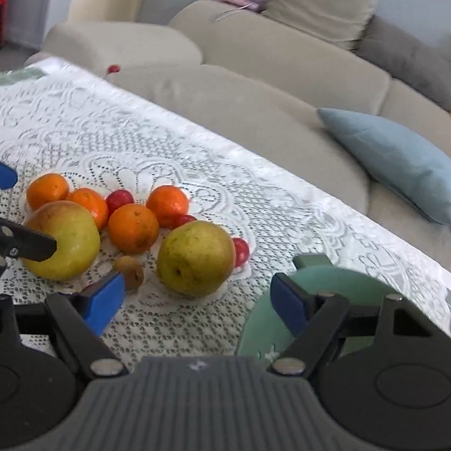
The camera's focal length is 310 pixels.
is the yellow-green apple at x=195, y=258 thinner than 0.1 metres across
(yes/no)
yes
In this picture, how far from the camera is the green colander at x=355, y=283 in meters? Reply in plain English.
About 0.216 metres.
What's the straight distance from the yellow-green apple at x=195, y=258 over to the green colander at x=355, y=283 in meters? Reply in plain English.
Roughly 0.128 metres.
